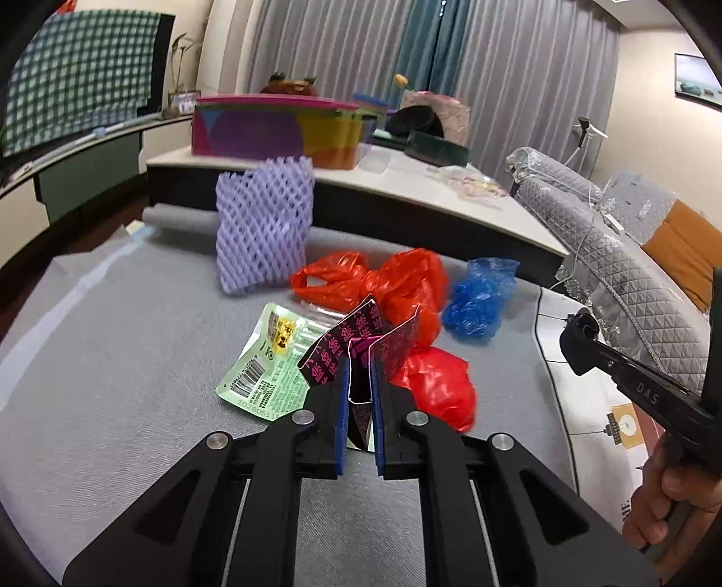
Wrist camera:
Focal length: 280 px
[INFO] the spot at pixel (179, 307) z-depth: 22.1 cm
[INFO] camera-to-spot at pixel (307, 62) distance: 150.9 cm
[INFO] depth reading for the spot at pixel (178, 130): 109.2 cm
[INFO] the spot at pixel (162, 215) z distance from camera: 27.3 cm
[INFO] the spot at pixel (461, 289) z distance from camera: 26.7 cm
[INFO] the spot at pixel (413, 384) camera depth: 18.1 cm
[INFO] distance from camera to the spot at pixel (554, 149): 161.1 cm
